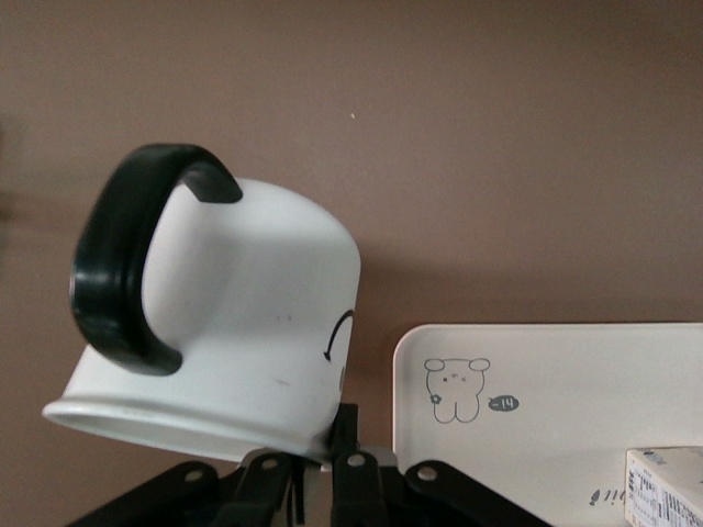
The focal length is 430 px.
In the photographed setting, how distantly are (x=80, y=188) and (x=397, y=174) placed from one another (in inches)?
11.05

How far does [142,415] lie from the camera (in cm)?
11.1

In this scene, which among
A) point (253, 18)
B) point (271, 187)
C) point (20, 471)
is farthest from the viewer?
point (20, 471)

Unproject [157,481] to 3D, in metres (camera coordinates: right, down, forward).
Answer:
(-0.051, 0.055, 0.108)

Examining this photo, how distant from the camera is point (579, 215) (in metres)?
0.370

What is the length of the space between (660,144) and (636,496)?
1.022ft

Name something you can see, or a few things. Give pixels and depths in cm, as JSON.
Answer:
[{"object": "cup", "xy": [253, 318], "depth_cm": 13.4}]

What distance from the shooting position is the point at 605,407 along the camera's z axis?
0.388 metres

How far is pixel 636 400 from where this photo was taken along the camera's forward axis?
1.268ft

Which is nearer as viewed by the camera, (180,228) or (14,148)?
(180,228)

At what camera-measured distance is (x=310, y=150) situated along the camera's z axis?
0.368 meters

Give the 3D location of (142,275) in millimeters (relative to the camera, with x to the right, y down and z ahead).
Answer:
(-46, 1, 92)

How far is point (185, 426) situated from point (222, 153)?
29.9cm

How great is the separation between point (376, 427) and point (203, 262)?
31.0 cm

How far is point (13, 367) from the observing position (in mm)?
397

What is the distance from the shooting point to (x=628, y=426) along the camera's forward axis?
39.0 cm

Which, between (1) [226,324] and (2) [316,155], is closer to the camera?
(1) [226,324]

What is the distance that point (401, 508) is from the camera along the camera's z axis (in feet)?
0.350
